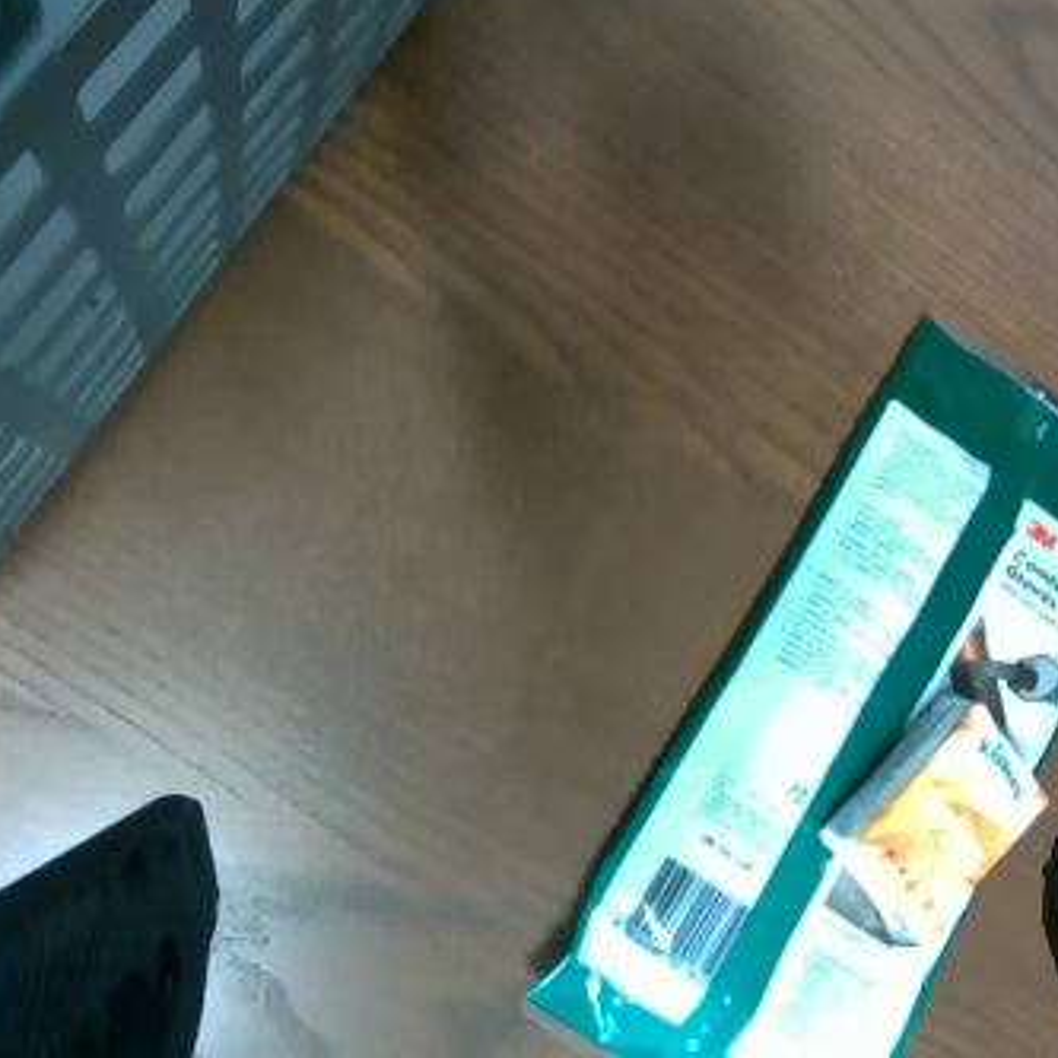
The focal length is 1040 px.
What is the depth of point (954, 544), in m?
0.409
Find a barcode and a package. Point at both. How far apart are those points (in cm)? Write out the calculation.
Barcode: pixel (687, 916), depth ≈ 36.0 cm
Package: pixel (986, 522), depth ≈ 41.5 cm
Gap across the image ≈ 18.3 cm
Depth gap = 41.5 - 36.0 = 5.5 cm
Straight-line distance = √(gap across the image² + depth gap²) = √(18.3² + 5.5²) = 19.1 cm
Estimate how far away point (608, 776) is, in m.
0.373
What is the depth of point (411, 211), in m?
0.375
